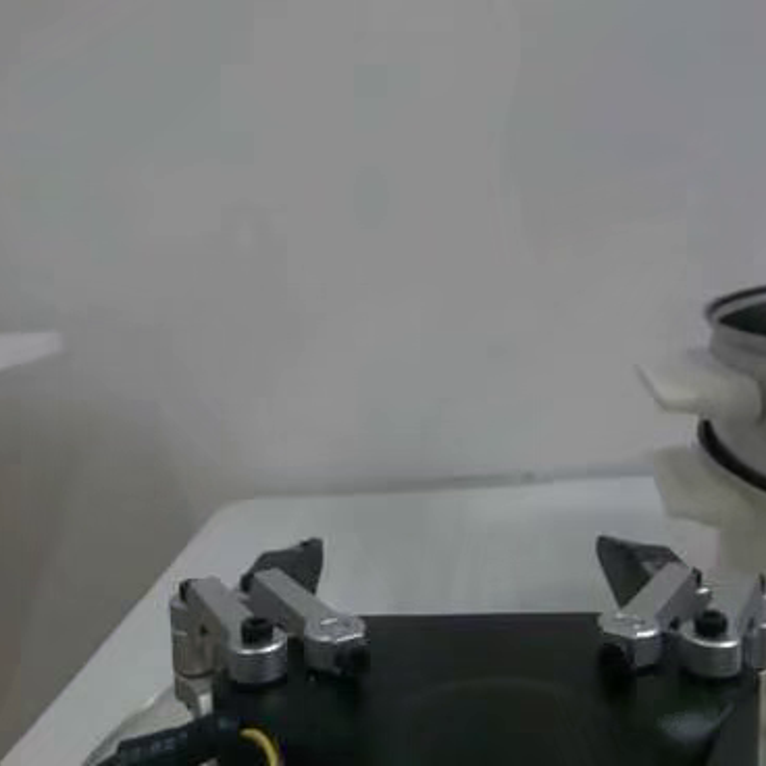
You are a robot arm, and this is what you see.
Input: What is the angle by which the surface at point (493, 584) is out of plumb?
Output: 90 degrees
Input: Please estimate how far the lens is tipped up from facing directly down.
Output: 76 degrees
